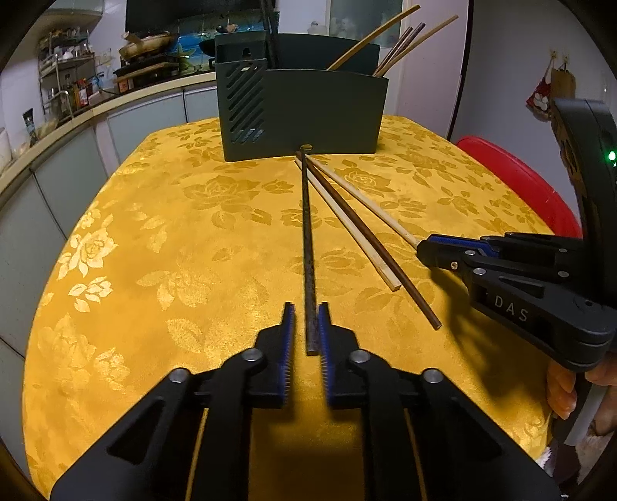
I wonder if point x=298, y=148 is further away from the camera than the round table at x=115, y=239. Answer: Yes.
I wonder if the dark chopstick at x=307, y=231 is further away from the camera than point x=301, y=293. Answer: Yes.
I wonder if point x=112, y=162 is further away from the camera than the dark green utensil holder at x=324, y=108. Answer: Yes.
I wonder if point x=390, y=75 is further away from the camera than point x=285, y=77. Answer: Yes.
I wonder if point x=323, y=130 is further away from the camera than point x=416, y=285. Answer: Yes.
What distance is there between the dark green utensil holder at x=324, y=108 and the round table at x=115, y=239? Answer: 26.7 centimetres.
